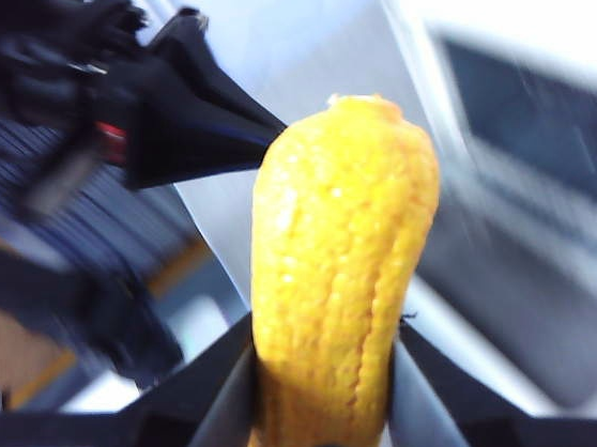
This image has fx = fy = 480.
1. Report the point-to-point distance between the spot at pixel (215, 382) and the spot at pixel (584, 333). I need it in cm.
38.3 cm
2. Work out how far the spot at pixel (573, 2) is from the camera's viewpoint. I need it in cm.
28.8 cm
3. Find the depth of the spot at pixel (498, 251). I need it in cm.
45.5 cm
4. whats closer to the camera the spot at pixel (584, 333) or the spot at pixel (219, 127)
The spot at pixel (219, 127)
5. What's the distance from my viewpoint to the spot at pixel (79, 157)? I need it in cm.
25.3 cm
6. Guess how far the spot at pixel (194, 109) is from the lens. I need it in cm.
22.3 cm
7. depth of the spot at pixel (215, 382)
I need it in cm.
9.0 cm
